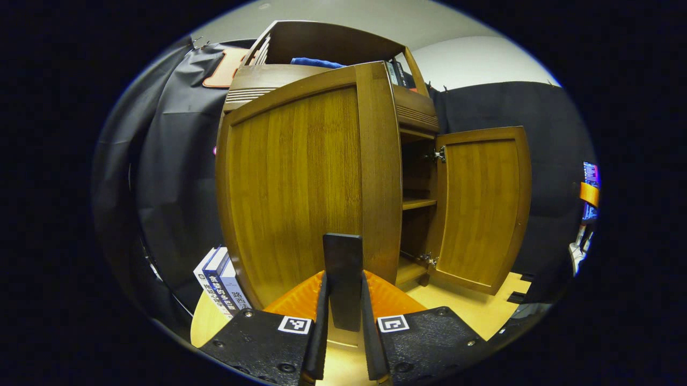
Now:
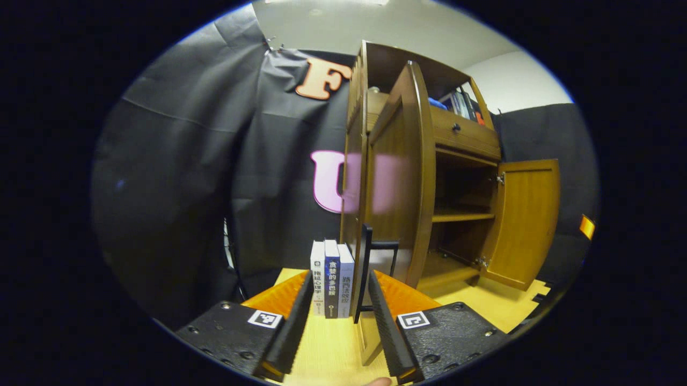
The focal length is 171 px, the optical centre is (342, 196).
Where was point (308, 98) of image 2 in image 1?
[213, 88]
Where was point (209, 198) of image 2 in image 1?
[120, 212]
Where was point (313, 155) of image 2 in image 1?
[213, 150]
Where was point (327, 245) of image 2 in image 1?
[216, 255]
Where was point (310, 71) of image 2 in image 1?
[222, 61]
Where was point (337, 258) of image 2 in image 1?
[214, 272]
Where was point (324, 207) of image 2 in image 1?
hidden
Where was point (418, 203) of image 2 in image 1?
moved
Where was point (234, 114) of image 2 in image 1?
[135, 123]
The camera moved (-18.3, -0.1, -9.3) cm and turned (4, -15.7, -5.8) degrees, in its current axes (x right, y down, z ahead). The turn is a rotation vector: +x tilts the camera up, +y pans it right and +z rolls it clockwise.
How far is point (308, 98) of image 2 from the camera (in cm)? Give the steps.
Same point in image 1: (213, 88)
Lens distortion: too large to triangulate
Estimated depth ~ 63.9 cm
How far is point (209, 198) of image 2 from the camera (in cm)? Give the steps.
Same point in image 1: (120, 212)
Lens distortion: too large to triangulate
Estimated depth ~ 35.0 cm
